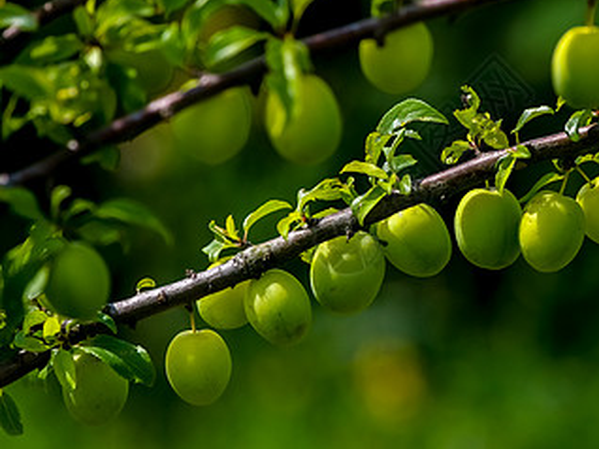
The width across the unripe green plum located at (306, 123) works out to 2.8 cm.
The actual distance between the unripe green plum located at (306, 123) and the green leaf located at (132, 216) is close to 7.7 cm.
